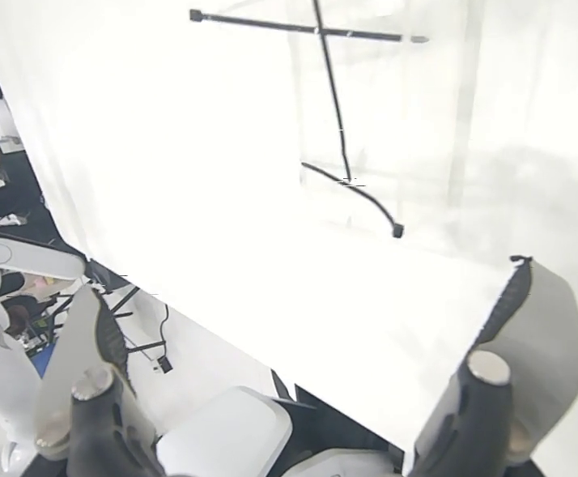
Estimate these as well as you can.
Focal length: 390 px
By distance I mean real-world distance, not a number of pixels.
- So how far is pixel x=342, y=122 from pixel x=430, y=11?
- They're about 5.8 centimetres apart.
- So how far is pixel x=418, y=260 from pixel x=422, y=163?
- They're about 4.9 centimetres apart.
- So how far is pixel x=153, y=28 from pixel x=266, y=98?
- They're about 12.3 centimetres apart.
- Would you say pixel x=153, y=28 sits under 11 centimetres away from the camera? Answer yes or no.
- No
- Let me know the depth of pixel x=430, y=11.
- Depth: 15.0 centimetres.
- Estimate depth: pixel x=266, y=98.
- Its depth is about 22.6 centimetres.
